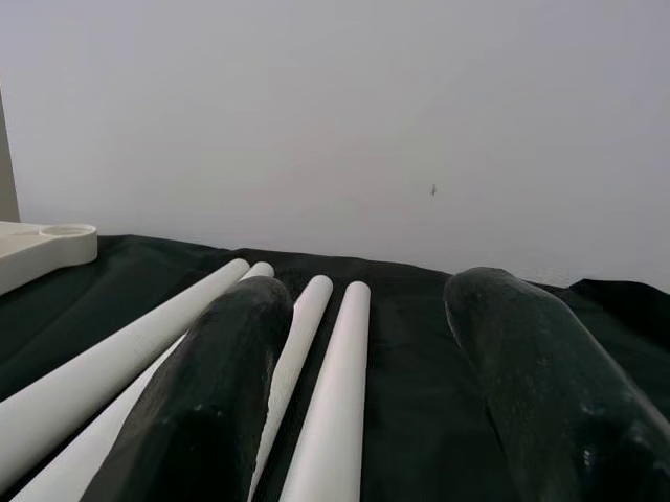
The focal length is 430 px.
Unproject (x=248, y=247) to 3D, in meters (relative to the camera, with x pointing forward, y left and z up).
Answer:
(0.564, 0.114, -0.003)

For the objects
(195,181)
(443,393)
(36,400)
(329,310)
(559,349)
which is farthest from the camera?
(195,181)

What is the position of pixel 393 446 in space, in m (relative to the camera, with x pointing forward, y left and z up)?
(0.241, -0.034, -0.115)

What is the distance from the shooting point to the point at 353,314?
0.356m

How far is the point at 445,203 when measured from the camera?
531 mm

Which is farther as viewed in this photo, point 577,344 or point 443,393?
point 443,393

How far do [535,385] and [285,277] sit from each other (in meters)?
0.434

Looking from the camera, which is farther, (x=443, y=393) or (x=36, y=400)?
(x=443, y=393)

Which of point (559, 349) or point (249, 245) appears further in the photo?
point (249, 245)

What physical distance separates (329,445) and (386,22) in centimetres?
45.4

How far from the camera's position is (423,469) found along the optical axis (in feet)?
0.740

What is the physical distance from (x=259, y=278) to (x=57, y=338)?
29.0 cm

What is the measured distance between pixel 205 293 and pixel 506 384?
343 millimetres

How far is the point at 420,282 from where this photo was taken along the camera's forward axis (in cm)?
51.6

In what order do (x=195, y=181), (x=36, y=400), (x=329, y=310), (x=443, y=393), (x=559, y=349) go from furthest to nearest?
(x=195, y=181)
(x=329, y=310)
(x=443, y=393)
(x=36, y=400)
(x=559, y=349)

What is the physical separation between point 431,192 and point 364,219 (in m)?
0.090

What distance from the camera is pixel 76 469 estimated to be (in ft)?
0.564

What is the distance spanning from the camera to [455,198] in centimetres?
52.8

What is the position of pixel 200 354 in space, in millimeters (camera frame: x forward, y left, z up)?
(63, 20, -16)

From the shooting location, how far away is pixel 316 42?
1.629 feet

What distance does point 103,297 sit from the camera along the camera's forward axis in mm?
392

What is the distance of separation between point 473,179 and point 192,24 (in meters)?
0.386

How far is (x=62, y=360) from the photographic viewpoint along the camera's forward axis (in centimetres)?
28.1
